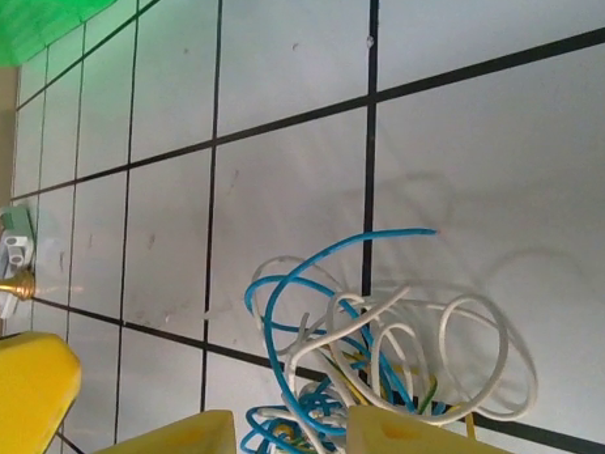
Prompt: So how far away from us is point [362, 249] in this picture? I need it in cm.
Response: 18.1 cm

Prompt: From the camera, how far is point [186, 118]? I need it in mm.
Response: 278 mm

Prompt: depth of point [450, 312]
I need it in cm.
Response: 15.4 cm

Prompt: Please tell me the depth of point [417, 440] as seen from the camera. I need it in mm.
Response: 76 mm

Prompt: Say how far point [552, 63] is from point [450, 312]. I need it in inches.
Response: 2.9 in

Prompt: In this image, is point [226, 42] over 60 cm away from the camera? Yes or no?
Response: no

